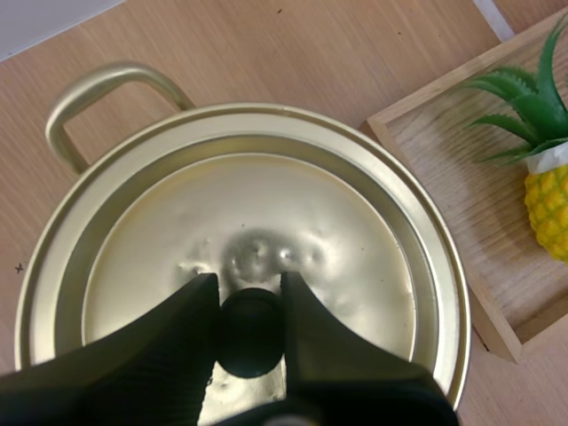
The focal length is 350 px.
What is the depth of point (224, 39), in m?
0.222
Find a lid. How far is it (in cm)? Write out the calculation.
Position in the image: (247, 193)
Edges: (47, 226), (459, 263)
Size in the image = √((459 − 47)² + (263 − 226)²) = 414 px
True size ≈ 16.1 cm
Distance from the camera = focal length × true size / size in the image = 350 × 16.1 / 414 = 13.6 cm
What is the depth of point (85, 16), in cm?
21.5
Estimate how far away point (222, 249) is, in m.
0.141
